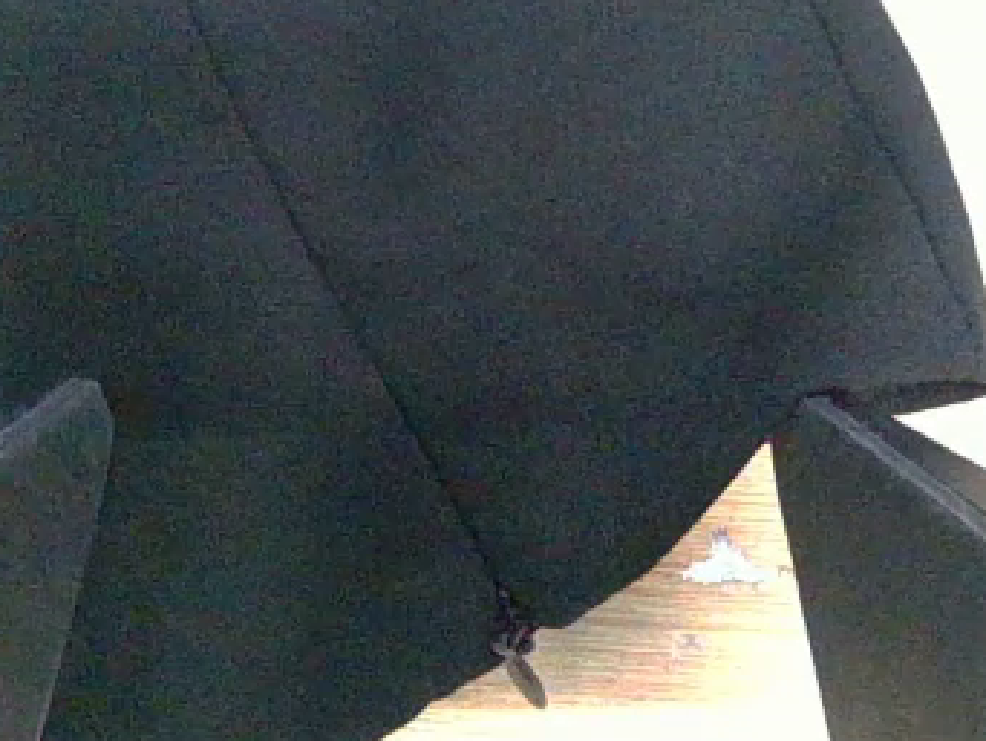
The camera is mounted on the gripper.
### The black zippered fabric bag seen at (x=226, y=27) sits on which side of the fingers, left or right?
Left.

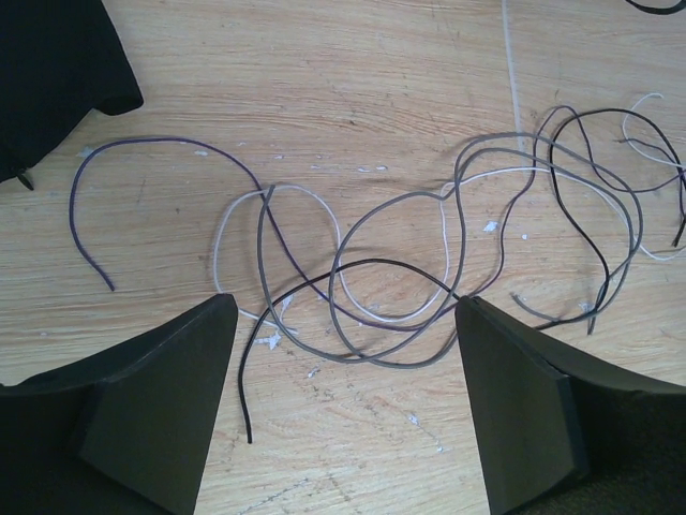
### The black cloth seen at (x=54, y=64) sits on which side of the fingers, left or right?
Left.

